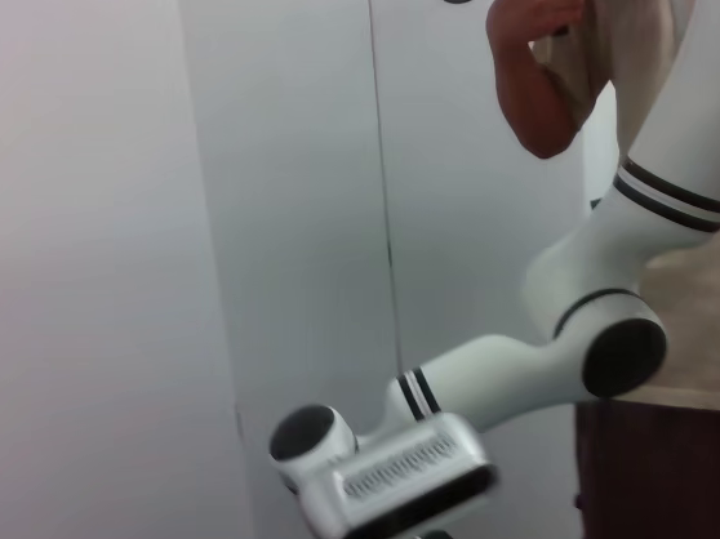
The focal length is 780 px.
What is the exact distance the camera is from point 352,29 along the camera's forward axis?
1392 millimetres

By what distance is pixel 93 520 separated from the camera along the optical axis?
2.718 ft

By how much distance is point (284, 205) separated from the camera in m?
1.423

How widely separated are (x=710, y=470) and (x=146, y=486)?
61.1 centimetres

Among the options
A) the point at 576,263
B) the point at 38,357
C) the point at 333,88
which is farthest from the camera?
the point at 333,88

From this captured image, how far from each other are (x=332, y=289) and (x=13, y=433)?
75.7cm

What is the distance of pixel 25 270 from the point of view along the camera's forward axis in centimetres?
76.9

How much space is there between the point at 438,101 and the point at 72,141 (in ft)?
2.727

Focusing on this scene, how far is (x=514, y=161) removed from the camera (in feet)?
5.003

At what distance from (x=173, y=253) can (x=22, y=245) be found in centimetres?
14.3

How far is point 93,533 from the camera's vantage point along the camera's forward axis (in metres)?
0.830

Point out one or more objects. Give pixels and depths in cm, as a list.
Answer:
- person (690, 308): 81.3 cm

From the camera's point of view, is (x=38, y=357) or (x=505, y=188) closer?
(x=38, y=357)

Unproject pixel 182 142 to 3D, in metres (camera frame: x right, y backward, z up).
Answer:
(-0.181, -0.805, 0.130)

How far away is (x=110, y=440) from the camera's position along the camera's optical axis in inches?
32.41

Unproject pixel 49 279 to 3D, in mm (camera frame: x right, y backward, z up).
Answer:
(-306, -778, -10)

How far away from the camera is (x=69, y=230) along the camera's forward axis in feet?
2.554

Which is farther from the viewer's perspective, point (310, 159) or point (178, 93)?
point (310, 159)
